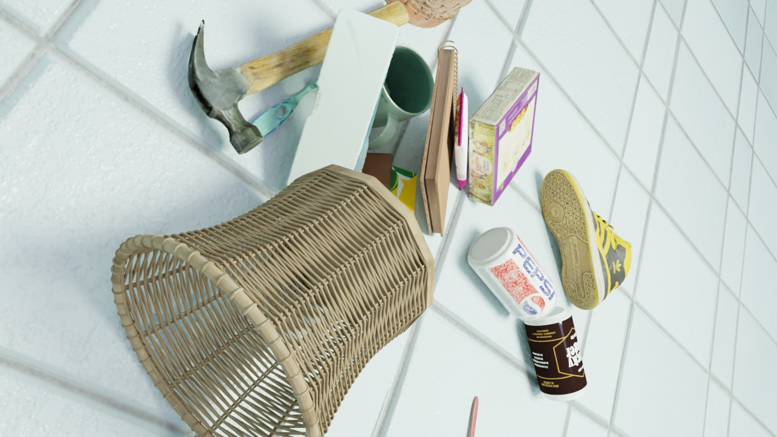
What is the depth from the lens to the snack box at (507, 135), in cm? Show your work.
Edge pixels: (508, 74), (493, 205)
Actual size parallel to the image plane: about 18.9 cm
Apparent size = sqrt((508 - 493)^2 + (205 - 74)^2) = 132 px
Focal length: about 560 px
Depth = focal length * actual size / apparent size = 560 * 18.9 / 132 = 80.2 cm
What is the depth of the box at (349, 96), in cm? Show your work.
Edge pixels: (342, 8), (291, 183)
Actual size parallel to the image plane: about 19.3 cm
Apparent size = sqrt((342 - 291)^2 + (183 - 8)^2) = 182 px
Depth = focal length * actual size / apparent size = 560 * 19.3 / 182 = 59.4 cm
